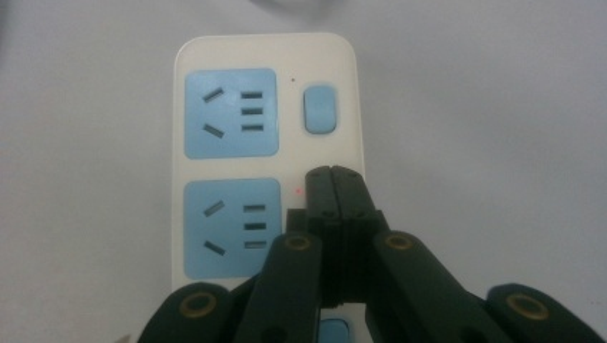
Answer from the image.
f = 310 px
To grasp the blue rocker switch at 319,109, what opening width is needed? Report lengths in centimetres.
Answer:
1 centimetre
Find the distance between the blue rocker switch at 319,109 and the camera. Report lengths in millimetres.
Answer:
115 millimetres
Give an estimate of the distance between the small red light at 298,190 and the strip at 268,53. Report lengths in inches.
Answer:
2 inches
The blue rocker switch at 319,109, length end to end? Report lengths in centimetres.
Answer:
2 centimetres
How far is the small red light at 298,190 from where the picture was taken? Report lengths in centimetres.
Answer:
11 centimetres
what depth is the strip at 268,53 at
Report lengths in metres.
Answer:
0.12 metres
